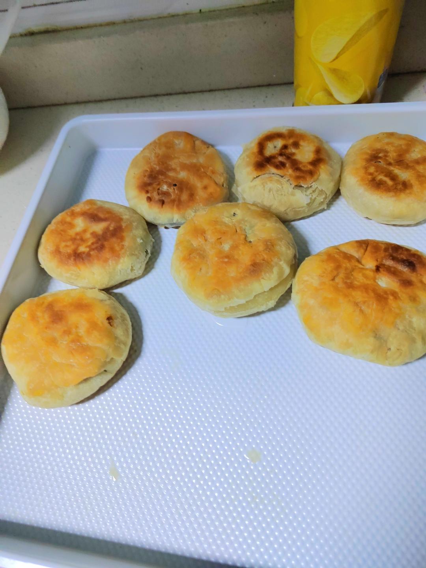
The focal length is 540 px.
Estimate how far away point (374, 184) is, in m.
0.342
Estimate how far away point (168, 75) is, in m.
0.432
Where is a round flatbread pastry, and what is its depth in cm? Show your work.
Pixel: (234, 259)
Endpoints: (172, 260), (296, 258)
Size in pixels = √((296 - 172)² + (260 - 258)²) = 124 px
Physical size ≈ 7.6 cm
Depth = focal length × physical size / size in pixels = 540 × 7.6 / 124 = 33.1 cm
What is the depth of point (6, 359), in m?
0.326
